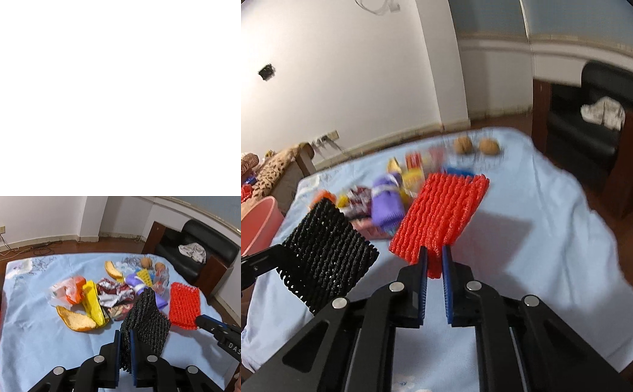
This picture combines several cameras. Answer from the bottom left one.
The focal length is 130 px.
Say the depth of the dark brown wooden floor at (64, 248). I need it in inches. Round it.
about 56 in

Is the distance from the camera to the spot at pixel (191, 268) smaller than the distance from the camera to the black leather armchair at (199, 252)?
yes

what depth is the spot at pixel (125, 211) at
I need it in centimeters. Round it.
about 186 cm

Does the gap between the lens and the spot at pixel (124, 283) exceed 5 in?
yes

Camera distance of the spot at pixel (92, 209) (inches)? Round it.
about 54 in

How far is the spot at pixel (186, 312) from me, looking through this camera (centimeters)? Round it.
about 21 cm

